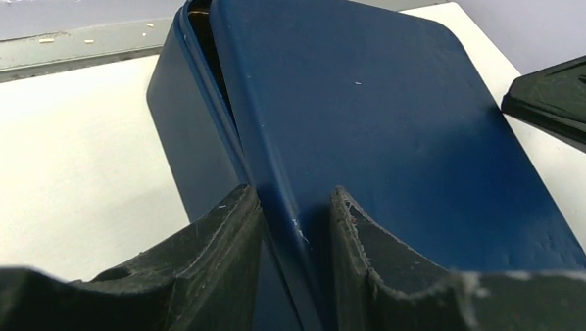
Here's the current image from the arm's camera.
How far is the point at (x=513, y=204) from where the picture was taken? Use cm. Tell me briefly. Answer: From the lens, the point at (x=513, y=204) is about 21.7 centimetres away.
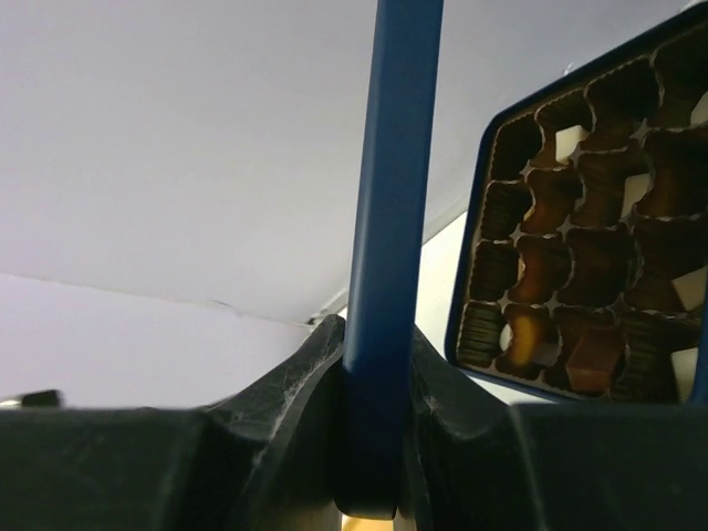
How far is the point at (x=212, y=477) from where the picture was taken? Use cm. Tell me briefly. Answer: From the lens, the point at (x=212, y=477) is about 3.9 centimetres away.
